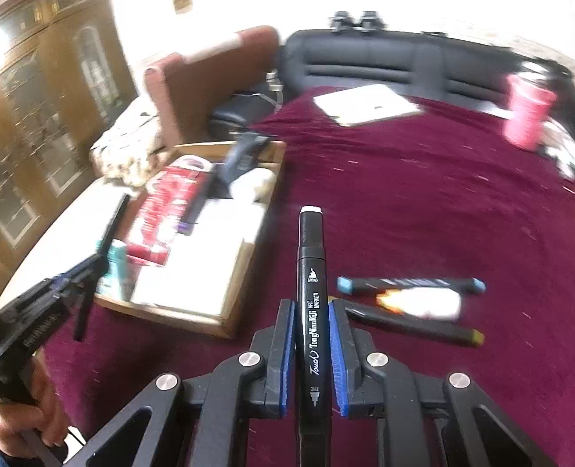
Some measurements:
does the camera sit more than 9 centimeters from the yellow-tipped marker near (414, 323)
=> yes
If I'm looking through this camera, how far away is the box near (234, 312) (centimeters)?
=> In camera coordinates, the box near (234, 312) has a depth of 23.5 centimeters.
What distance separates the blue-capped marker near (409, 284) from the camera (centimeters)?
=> The blue-capped marker near (409, 284) is at a depth of 23.3 centimeters.
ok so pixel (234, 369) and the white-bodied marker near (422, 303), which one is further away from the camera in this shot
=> Of the two, pixel (234, 369) and the white-bodied marker near (422, 303), the farther is the white-bodied marker near (422, 303).
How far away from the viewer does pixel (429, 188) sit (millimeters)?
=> From where the picture was taken, pixel (429, 188) is about 340 millimeters away.
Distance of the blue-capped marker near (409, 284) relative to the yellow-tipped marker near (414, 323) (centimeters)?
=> A straight line from the yellow-tipped marker near (414, 323) to the blue-capped marker near (409, 284) would be 4.0 centimeters long.
